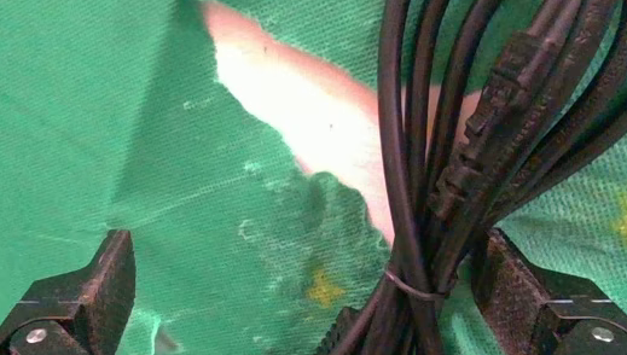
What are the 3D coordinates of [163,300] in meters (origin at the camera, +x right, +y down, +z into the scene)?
(-0.059, 0.048, 0.199)

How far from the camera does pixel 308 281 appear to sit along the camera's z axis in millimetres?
181

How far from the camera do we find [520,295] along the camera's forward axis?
0.422ft

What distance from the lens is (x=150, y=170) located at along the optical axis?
18.5cm

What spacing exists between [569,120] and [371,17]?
0.192 ft

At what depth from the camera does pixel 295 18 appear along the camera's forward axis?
15.8 cm

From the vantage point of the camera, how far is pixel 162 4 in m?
0.17

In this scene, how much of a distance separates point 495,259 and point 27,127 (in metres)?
0.17

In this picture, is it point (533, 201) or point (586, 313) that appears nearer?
point (586, 313)

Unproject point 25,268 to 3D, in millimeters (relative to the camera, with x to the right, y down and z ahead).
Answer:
(-125, 39, 216)

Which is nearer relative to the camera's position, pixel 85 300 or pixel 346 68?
pixel 85 300

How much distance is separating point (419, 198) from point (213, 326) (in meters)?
0.10

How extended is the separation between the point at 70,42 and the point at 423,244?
0.451 ft

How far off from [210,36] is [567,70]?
0.333 feet

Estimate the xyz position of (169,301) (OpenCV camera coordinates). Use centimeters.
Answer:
(-5.6, 4.8, 19.8)

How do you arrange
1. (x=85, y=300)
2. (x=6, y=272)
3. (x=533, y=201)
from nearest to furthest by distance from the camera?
(x=85, y=300) → (x=533, y=201) → (x=6, y=272)

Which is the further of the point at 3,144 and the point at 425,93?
the point at 3,144

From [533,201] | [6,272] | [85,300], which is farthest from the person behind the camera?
[6,272]

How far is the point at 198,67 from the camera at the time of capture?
0.17 m

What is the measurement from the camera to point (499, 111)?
127 mm

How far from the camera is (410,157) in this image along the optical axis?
0.486 ft

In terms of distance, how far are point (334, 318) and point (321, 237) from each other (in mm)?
31

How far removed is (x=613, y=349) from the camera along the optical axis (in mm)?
100
